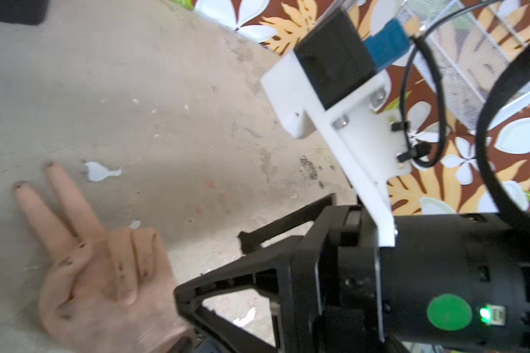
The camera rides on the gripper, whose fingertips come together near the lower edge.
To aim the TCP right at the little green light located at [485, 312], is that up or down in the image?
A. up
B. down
A. up
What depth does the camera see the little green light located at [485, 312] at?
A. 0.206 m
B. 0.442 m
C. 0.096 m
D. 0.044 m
C. 0.096 m
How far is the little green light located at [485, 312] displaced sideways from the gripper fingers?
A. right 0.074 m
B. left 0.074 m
A. right 0.074 m
